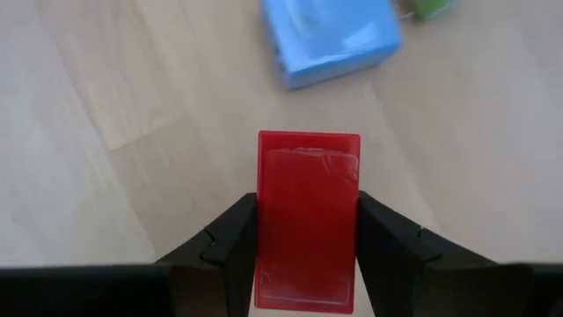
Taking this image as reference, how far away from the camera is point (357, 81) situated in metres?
0.154

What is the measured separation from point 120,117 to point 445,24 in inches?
7.18

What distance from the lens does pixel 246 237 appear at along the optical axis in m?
0.079

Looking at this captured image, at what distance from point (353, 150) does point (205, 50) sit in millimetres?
99

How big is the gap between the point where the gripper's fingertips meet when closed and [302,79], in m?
0.059

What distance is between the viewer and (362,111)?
0.504ft

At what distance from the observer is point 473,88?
158 millimetres

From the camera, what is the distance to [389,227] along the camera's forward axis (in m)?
0.075

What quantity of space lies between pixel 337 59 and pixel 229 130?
0.210 feet

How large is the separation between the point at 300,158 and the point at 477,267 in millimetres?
55

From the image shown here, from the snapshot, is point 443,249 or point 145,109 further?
point 145,109

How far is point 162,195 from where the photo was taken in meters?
0.147

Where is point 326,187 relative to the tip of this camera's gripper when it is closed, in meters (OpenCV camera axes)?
(0.004, -0.008, -0.018)

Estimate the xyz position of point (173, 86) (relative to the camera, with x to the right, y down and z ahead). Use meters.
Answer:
(-0.055, -0.036, 0.148)

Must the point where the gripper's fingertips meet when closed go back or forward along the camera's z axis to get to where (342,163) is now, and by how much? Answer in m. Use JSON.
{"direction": "back", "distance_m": 0.018}

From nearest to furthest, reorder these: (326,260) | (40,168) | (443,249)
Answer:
(443,249) → (326,260) → (40,168)

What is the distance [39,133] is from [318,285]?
0.154 meters

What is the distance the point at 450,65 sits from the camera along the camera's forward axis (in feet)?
0.515

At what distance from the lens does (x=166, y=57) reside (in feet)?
0.485

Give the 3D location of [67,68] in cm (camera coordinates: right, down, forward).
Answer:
(-10.9, -4.5, 14.5)

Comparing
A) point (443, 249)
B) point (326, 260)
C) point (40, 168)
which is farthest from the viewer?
point (40, 168)

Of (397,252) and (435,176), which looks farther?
(435,176)

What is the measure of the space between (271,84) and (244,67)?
1.7cm

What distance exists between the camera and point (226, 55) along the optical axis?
15.0 cm

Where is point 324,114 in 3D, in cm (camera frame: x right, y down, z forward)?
(2.3, -2.2, 15.2)

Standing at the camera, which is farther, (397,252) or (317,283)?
(317,283)

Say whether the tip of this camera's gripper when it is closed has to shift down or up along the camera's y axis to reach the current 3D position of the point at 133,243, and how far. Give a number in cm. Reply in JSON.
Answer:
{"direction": "down", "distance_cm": 2.6}
